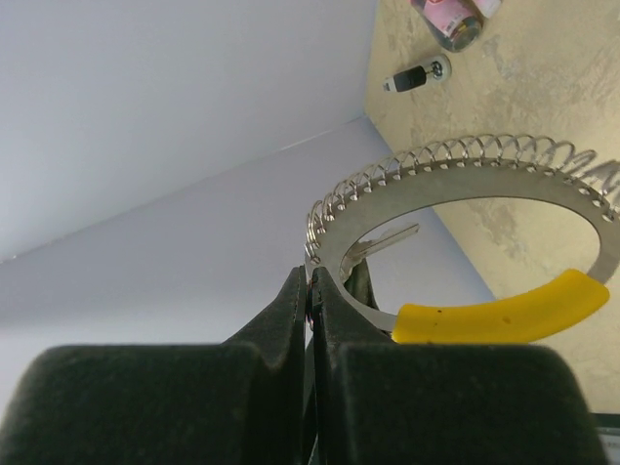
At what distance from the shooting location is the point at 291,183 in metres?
0.841

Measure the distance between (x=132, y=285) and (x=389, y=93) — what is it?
623 millimetres

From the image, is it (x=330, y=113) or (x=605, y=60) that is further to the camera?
(x=330, y=113)

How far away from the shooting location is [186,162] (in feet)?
2.534

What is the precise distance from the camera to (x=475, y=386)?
3.2 cm

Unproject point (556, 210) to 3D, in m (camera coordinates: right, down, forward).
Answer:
(0.307, -0.027, 0.469)

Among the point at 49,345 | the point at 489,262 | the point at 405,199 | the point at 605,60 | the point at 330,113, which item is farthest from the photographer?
the point at 330,113

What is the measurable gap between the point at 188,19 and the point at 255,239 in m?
0.406

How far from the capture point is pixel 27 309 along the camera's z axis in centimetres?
73.9

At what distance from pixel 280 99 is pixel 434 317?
0.652m

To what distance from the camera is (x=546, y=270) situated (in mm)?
532

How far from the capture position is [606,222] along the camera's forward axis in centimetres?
15.8

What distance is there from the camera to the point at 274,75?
68.9cm

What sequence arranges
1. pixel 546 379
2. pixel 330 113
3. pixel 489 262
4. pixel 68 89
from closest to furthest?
1. pixel 546 379
2. pixel 68 89
3. pixel 489 262
4. pixel 330 113

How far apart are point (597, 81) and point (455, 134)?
0.793ft

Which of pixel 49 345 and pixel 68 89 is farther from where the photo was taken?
pixel 49 345

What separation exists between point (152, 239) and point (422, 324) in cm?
72.7

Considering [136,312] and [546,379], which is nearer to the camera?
[546,379]

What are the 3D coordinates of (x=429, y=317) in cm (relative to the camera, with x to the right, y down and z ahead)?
(5.4, 3.9, 17.2)

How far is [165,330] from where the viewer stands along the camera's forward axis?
0.714 metres

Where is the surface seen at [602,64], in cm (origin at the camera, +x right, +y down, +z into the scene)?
(26.9, -15.4, 34.6)

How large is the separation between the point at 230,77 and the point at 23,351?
0.625m

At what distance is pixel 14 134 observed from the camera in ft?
1.831
